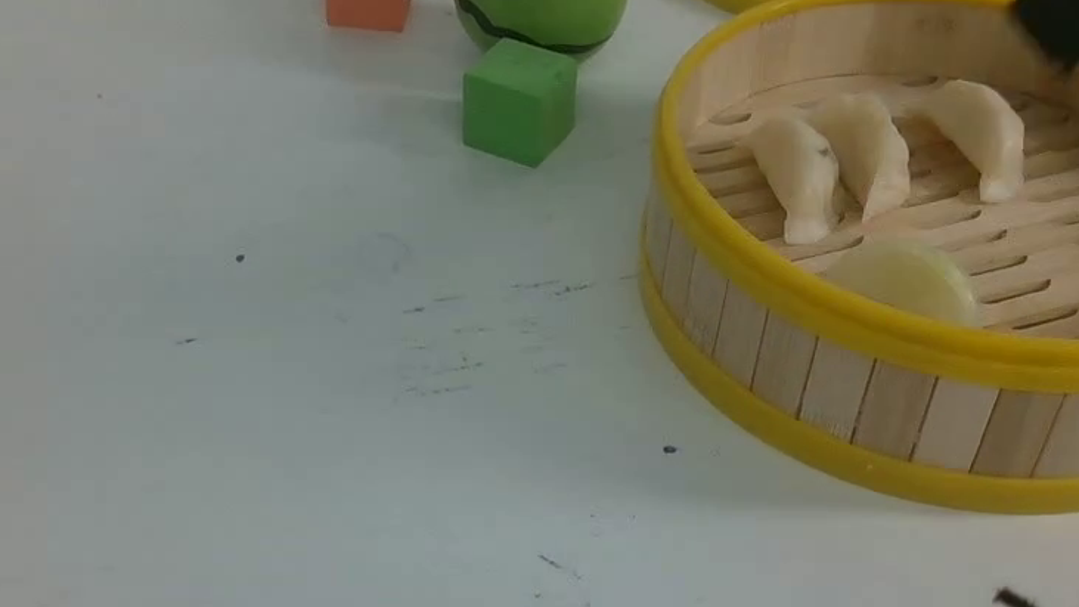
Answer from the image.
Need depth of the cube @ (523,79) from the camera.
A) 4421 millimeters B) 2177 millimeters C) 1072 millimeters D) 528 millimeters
D) 528 millimeters
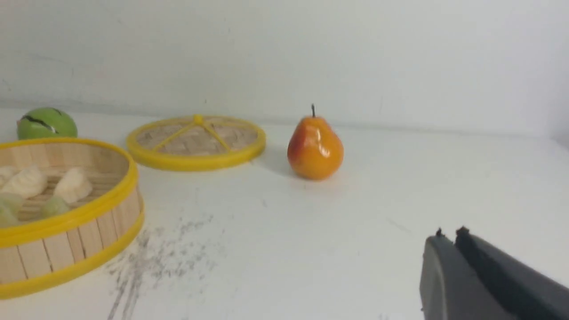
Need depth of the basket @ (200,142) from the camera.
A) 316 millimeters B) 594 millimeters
B) 594 millimeters
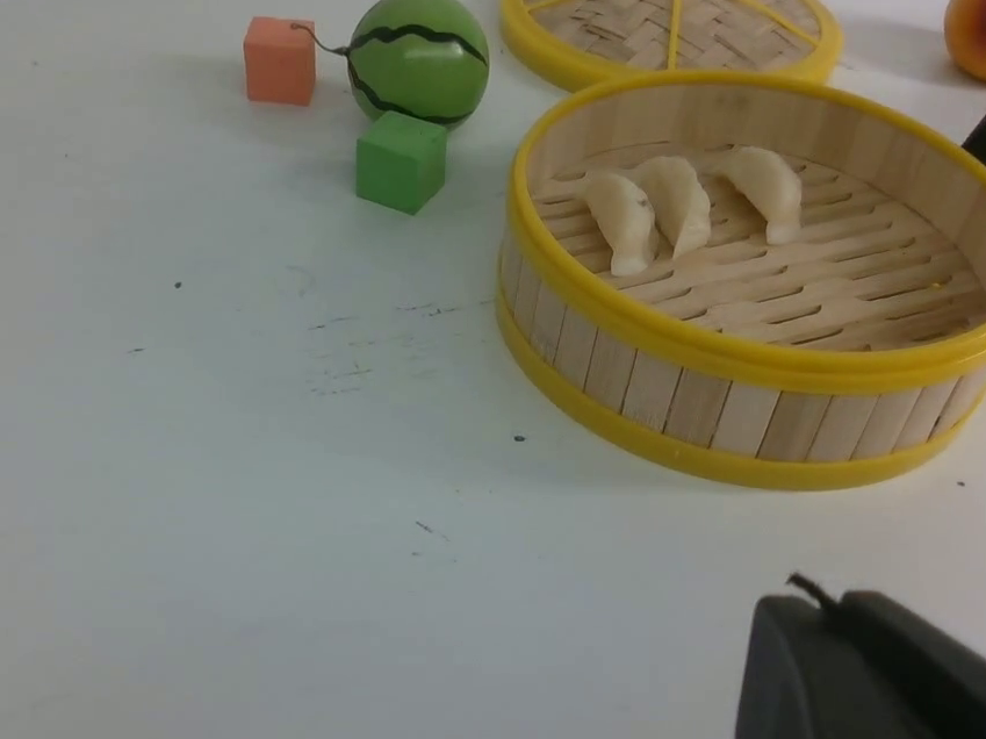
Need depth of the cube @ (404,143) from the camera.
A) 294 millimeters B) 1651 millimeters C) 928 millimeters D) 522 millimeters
D) 522 millimeters
